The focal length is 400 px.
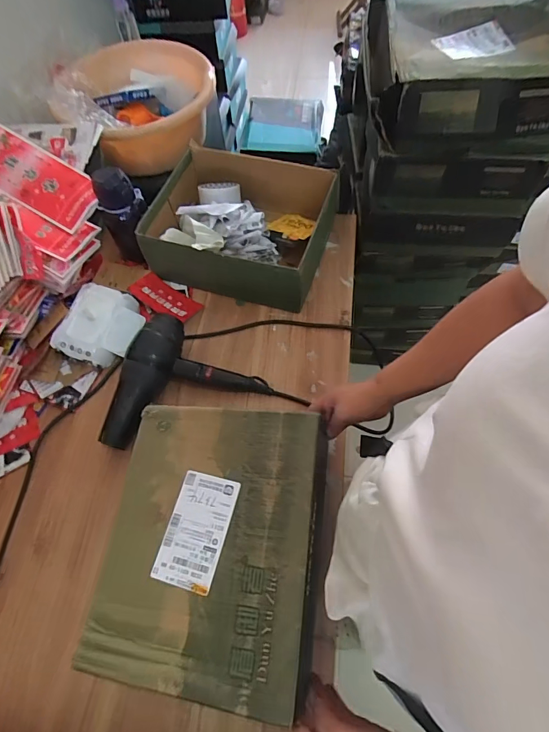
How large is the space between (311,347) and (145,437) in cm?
34.1

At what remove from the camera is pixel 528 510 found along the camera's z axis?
0.191m

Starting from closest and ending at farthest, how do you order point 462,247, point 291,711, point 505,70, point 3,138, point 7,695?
1. point 291,711
2. point 7,695
3. point 505,70
4. point 3,138
5. point 462,247

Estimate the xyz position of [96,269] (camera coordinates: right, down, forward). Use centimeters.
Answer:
(-36.9, -20.2, 84.4)

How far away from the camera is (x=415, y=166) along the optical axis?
776 millimetres

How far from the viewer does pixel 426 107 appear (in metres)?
0.674

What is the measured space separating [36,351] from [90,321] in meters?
0.111

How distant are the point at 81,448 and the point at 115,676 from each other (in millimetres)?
369

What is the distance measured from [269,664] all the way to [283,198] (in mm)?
797

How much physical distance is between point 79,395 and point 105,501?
19.5cm

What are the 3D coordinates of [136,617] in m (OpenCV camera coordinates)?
(-0.157, 0.285, 0.462)

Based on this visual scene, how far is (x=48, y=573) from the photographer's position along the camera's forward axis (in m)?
0.618

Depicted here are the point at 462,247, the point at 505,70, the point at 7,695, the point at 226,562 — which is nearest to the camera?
the point at 226,562

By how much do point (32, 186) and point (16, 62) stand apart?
2.862 ft

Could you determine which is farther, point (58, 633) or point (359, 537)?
point (58, 633)

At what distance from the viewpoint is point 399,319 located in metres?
1.271

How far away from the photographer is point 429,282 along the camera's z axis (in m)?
1.111

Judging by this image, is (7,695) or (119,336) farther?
(119,336)

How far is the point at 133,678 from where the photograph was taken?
43.2 centimetres

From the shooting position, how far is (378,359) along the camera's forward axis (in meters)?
1.480

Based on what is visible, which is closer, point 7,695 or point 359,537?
point 359,537

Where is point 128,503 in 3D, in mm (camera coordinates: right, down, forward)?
(-186, 176, 522)

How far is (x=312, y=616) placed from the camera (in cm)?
57.1
